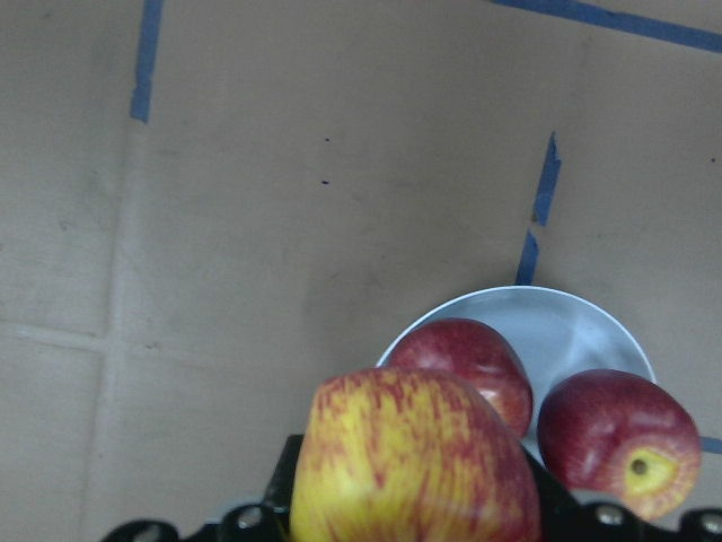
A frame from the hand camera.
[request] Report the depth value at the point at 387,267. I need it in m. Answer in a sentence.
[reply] The z-distance from the camera to the point at 387,267 is 0.309 meters.
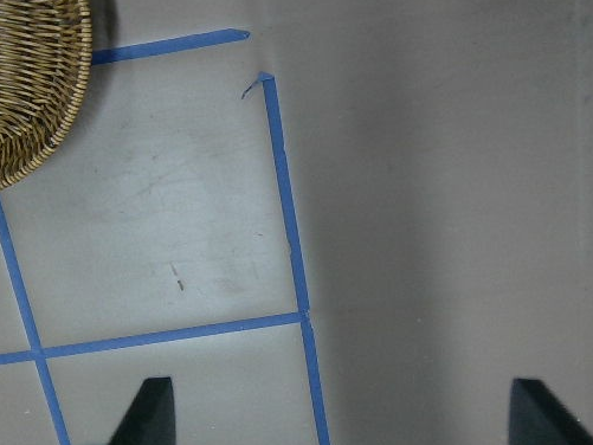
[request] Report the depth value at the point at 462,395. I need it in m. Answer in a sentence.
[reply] The z-distance from the camera to the point at 462,395 is 0.506 meters.
